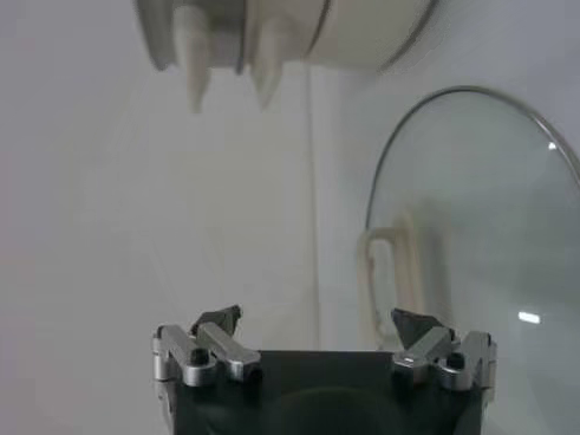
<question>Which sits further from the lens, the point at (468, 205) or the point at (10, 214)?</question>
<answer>The point at (10, 214)</answer>
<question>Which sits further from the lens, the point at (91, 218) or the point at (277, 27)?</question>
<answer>The point at (91, 218)</answer>
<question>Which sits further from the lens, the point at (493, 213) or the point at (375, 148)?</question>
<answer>The point at (375, 148)</answer>
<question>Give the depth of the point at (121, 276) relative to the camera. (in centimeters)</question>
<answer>63.6 cm</answer>
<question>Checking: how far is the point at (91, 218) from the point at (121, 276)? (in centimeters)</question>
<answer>10.4 cm</answer>
